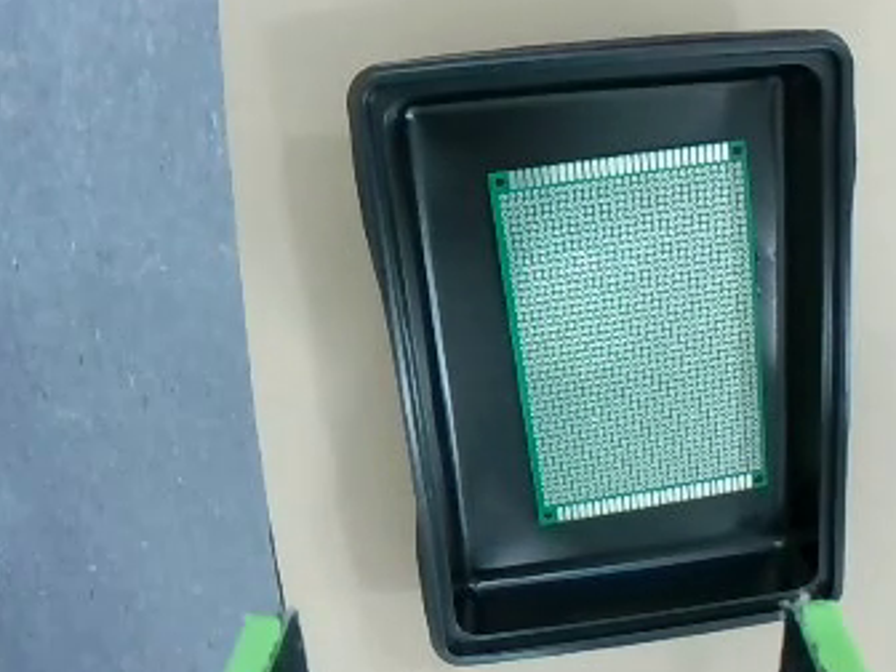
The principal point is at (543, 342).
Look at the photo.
Prompt: With the camera at the origin and axes x right, y down, z forward, what are the coordinates of the BCB in cm?
Response: 2.7, -0.1, 30.1

